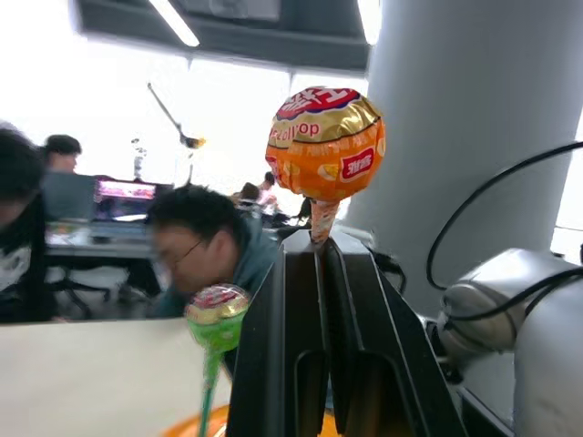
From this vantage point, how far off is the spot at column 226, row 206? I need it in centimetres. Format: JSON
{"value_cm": 84}
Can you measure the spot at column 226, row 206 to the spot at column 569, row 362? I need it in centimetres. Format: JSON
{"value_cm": 70}
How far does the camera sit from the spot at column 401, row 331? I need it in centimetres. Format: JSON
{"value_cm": 6}
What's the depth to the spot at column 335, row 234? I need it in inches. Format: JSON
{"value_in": 3}
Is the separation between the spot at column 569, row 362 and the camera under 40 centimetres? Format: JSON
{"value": true}
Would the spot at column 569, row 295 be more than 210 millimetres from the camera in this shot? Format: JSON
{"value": true}
